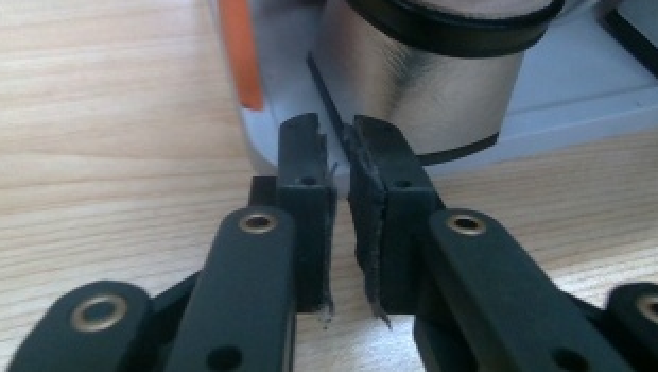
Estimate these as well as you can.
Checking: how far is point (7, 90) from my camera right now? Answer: 6.1 inches
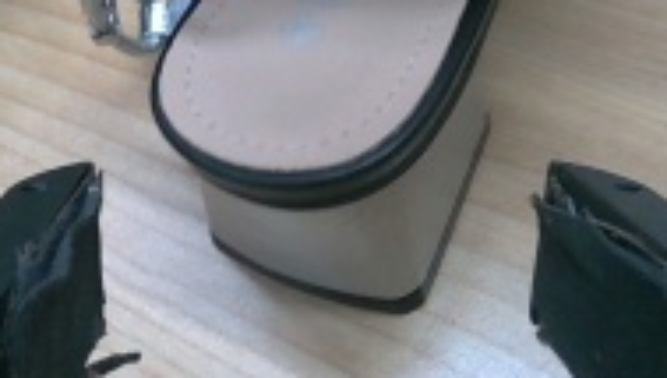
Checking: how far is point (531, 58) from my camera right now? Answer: 7.4 inches
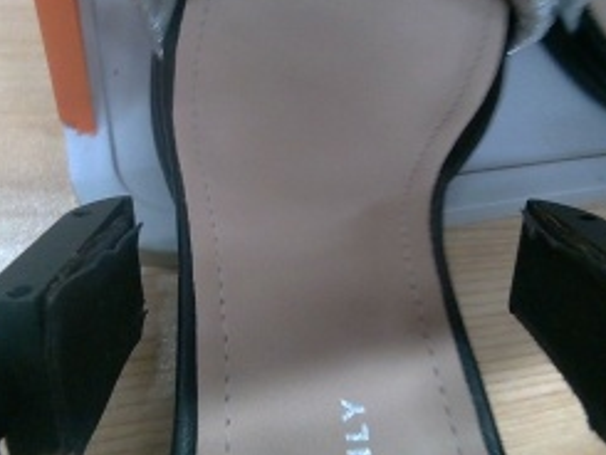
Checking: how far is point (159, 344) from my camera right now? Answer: 4.7 inches
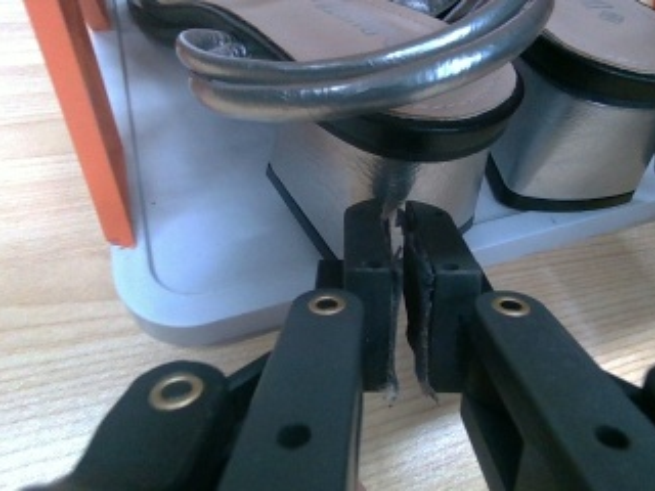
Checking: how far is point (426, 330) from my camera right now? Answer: 3.1 inches
